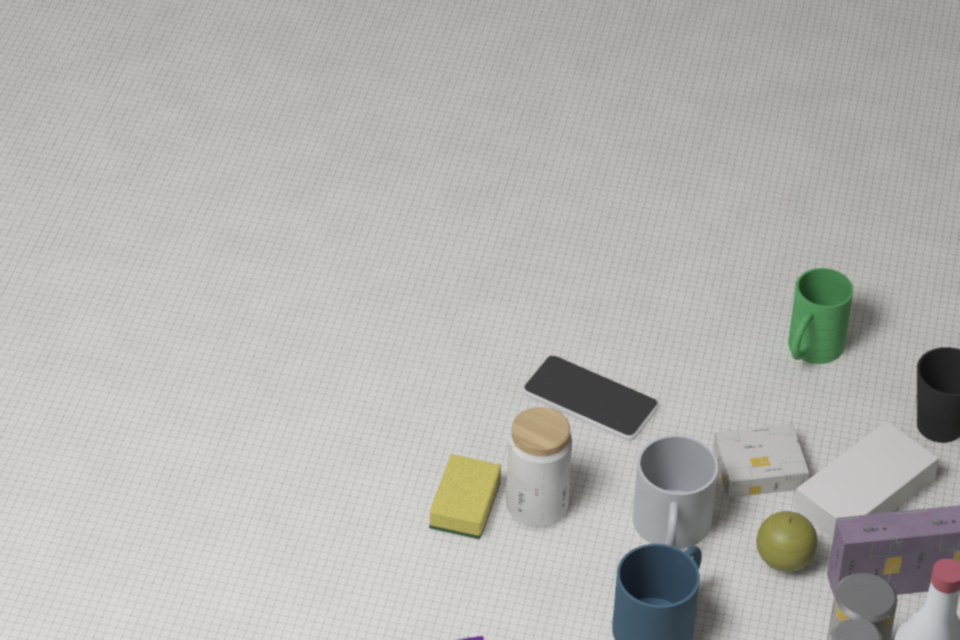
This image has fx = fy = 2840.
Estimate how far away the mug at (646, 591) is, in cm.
301.3
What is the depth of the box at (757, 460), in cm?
327.4
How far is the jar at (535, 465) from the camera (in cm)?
311.0
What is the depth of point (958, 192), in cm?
358.9
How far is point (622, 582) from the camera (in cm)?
305.2
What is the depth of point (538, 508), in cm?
314.8
